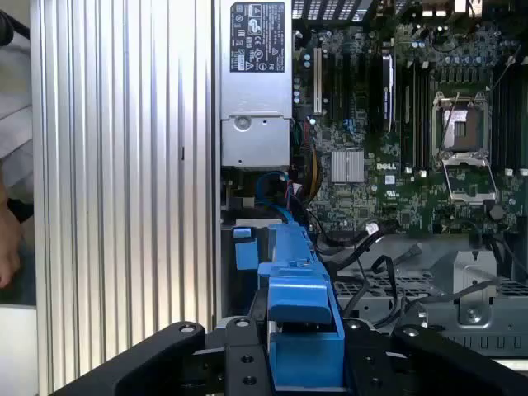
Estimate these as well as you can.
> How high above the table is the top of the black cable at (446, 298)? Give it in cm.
14.1
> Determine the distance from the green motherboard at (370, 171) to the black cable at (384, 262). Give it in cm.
13.1
